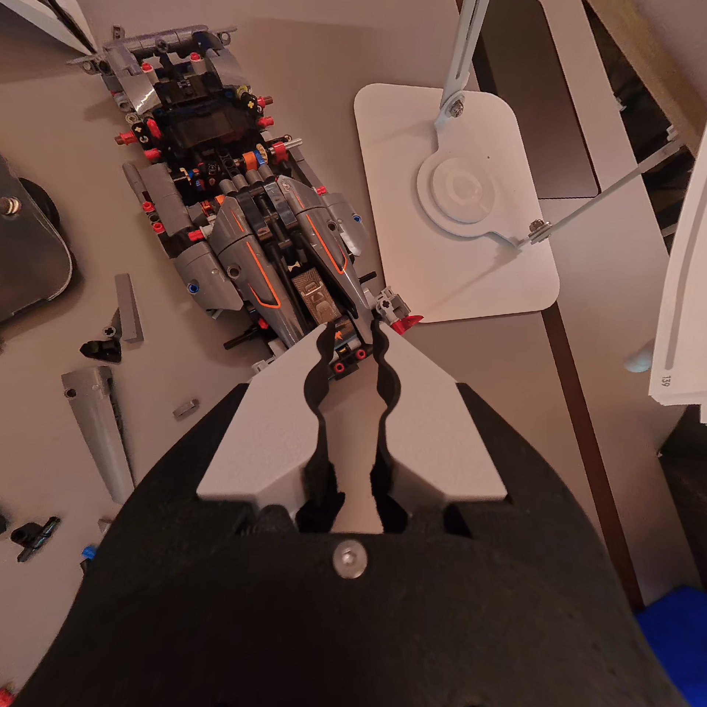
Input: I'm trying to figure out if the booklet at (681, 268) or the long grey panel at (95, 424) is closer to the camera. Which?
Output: The booklet, it seems.
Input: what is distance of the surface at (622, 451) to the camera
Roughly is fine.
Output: I'd say 26 cm.
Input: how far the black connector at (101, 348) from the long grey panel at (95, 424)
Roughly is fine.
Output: Somewhere around 5 cm.
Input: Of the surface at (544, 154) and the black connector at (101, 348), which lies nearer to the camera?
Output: The black connector at (101, 348) is the nearer one.
